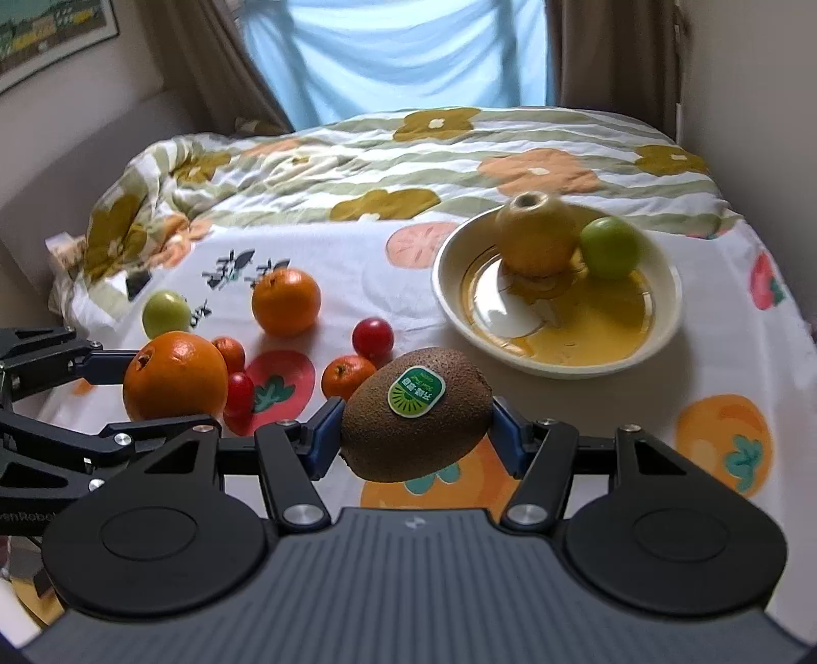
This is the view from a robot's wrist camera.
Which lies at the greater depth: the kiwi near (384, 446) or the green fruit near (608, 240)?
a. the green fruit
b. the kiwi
a.
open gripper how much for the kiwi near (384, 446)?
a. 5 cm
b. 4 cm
a.
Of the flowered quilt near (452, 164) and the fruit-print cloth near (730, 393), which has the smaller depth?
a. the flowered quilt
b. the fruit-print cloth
b.
